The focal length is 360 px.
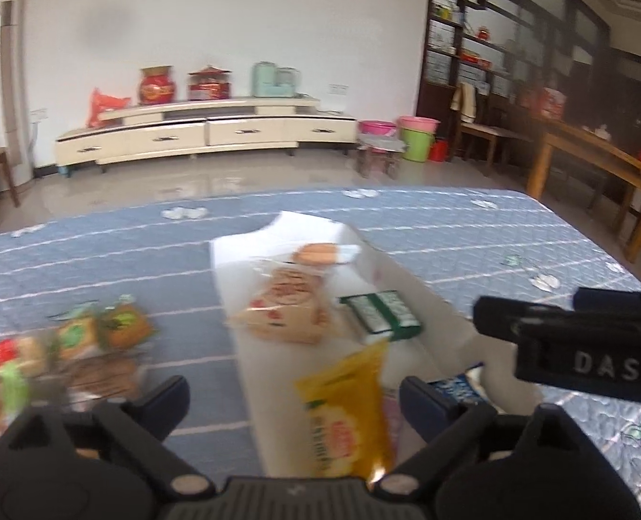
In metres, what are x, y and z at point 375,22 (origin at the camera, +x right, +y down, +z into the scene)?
(0.490, -1.998, 2.499)

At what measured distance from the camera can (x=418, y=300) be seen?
0.320 m

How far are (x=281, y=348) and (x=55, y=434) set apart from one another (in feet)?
0.770

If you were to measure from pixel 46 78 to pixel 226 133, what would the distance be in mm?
1605

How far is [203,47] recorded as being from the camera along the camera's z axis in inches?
89.06

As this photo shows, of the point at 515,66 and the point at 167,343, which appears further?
the point at 515,66

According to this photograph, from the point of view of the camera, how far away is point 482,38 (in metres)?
2.743

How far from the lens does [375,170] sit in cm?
241.2

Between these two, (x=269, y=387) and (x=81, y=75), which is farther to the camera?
(x=81, y=75)

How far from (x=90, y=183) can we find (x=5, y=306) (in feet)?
7.428

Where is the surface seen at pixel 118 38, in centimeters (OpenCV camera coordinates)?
(-144.9, -172.8, 199.3)

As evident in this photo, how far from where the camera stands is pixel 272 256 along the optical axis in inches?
16.02

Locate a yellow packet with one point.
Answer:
(345, 416)

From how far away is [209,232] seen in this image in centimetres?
45.5

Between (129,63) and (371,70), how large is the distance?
192.6 centimetres

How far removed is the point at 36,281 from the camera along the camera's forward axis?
331 mm

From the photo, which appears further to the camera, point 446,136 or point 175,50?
point 446,136

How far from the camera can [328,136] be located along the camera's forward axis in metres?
2.705
